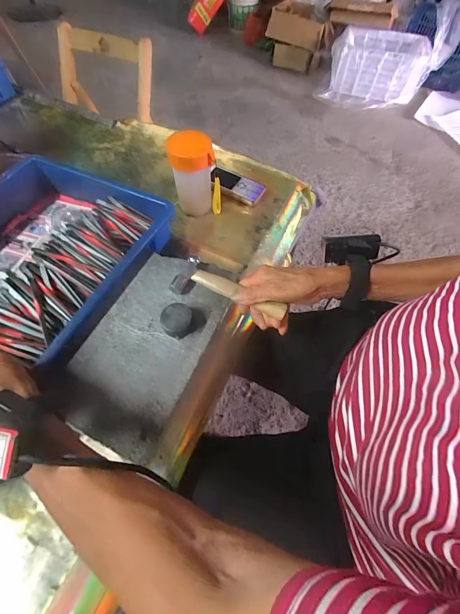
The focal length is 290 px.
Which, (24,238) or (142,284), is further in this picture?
(24,238)

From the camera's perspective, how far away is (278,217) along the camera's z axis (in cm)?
54.0

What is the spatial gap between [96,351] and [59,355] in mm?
38

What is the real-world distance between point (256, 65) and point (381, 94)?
0.860 m

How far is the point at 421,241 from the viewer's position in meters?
1.168

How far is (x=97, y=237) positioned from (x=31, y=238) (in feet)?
0.490

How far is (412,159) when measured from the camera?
1410mm

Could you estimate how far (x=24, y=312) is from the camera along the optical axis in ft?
1.195

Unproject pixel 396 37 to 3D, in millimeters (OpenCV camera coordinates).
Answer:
(1022, -1668, 1586)

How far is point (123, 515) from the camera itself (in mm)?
195

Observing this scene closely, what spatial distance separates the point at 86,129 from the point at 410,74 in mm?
1875

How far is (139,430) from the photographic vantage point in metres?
0.317

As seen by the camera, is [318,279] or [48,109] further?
[48,109]

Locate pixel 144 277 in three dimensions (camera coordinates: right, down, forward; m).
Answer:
(-0.117, -0.046, 0.404)

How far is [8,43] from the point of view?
143.3 centimetres

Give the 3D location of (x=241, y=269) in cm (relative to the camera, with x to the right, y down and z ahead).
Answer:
(2.1, -6.9, 47.9)

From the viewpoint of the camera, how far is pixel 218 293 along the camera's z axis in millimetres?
386

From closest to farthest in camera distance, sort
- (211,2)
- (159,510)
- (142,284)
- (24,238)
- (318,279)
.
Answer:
(159,510) → (318,279) → (142,284) → (24,238) → (211,2)

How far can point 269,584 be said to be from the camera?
0.523 feet

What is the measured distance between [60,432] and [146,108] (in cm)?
110.3

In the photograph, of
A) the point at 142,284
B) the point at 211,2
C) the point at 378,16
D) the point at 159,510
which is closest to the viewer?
the point at 159,510

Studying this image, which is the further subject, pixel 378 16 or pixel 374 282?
pixel 378 16

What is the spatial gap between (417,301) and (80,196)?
0.559 meters
